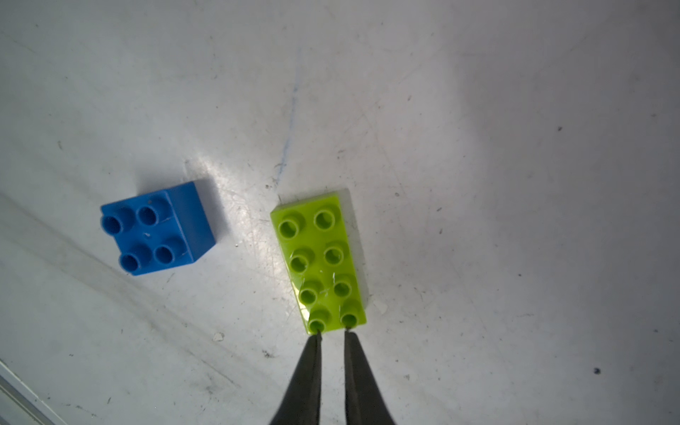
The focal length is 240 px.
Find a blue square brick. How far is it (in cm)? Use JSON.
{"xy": [158, 227], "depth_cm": 9.9}
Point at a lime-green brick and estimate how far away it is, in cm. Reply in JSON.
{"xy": [319, 263], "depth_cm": 11.0}
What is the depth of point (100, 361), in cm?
14.1
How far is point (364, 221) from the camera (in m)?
0.11
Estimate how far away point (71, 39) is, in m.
0.10
